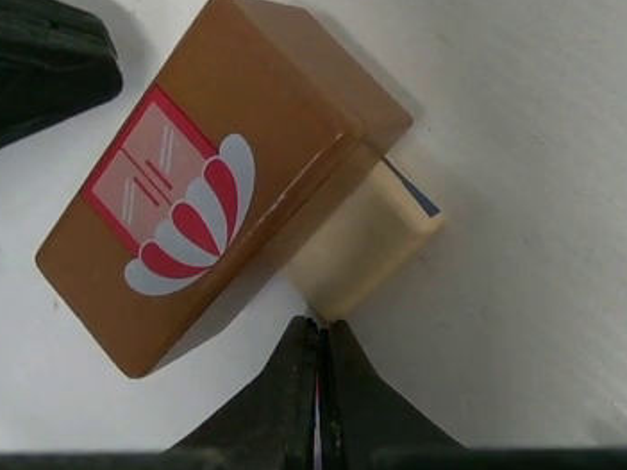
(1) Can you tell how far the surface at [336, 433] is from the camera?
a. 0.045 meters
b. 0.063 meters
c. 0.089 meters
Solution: c
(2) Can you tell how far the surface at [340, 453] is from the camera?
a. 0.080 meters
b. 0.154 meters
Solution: a
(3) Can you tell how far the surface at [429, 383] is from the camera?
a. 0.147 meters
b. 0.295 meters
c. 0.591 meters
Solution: a
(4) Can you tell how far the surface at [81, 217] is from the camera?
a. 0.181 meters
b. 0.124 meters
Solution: b
